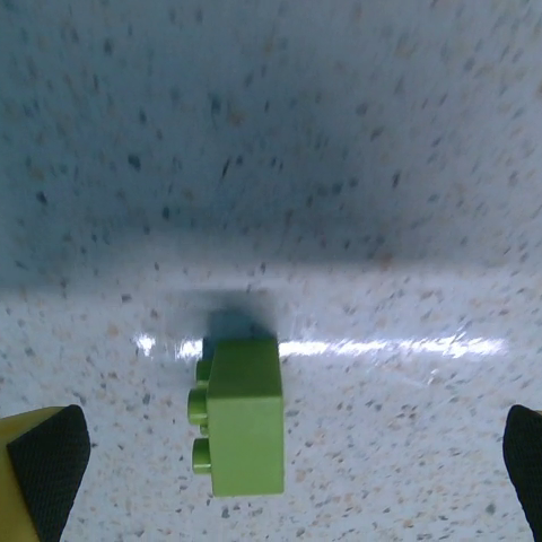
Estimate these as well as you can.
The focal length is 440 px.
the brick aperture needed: 0.024 m.
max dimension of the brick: 0.042 m.
